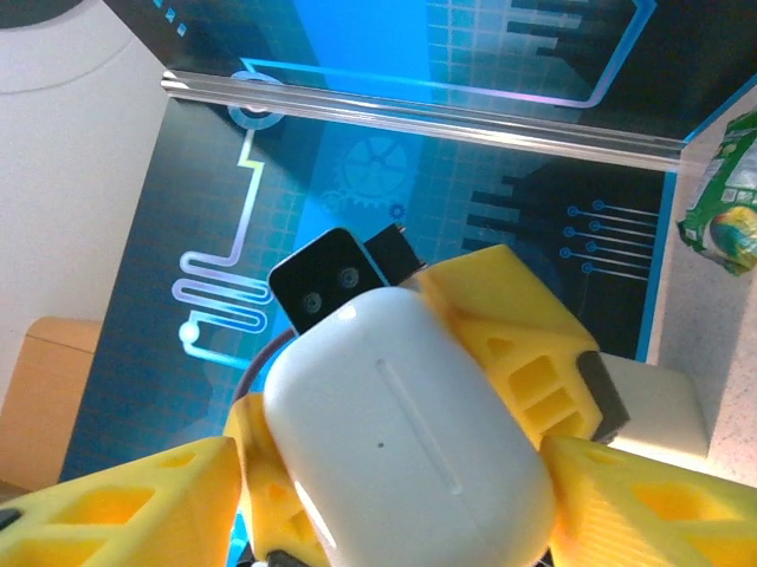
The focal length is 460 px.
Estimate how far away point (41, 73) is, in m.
1.927
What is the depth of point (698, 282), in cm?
56.7
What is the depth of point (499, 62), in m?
0.667
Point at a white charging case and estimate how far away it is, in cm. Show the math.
Pixel: (414, 469)
Opposite edges: (301, 495), (502, 404)
Apparent span = √((502 − 301)² + (495 − 404)²) = 221 px
Real span ≈ 4.0 cm
Depth = focal length × real span / apparent span = 460 × 4.0 / 221 = 8.3 cm
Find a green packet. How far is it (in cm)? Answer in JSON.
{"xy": [718, 227], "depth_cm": 47.7}
